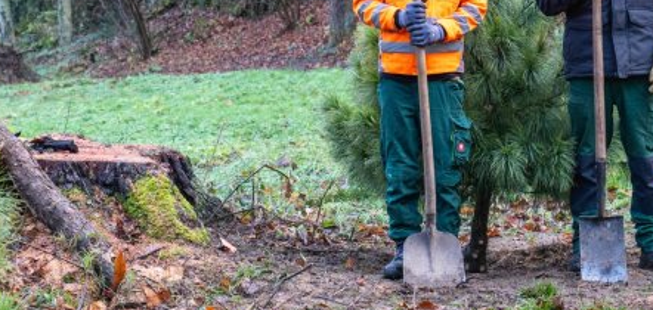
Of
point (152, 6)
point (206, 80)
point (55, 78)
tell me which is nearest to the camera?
point (206, 80)

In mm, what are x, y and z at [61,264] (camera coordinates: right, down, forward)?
(-1322, 552, 5487)

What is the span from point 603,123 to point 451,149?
2.50 ft

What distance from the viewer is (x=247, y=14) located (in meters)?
27.8

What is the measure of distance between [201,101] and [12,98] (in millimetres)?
4956

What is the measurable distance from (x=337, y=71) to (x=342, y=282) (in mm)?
13497

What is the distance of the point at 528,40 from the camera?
6.30 metres

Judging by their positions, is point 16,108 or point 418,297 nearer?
point 418,297

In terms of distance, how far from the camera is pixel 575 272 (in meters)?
6.21

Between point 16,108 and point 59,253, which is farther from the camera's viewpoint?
point 16,108

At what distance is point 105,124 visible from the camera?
14.4 meters

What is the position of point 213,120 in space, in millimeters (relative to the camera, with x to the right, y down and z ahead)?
(-1439, -444, 14221)

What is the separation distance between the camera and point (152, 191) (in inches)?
252

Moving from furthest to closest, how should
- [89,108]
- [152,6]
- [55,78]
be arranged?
[152,6] > [55,78] > [89,108]

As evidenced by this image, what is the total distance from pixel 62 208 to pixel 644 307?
2.87 metres

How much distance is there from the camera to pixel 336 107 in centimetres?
660

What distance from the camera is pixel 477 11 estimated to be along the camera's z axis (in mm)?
5944

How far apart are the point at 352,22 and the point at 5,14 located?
10341 millimetres

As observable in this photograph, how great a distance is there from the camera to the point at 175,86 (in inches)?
763

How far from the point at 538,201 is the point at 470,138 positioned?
0.75 metres

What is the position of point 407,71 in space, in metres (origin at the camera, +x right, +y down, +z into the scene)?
(0.42, -0.44, 5.96)

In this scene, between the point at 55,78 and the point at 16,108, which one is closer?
the point at 16,108

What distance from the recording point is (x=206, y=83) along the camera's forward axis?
63.2 ft
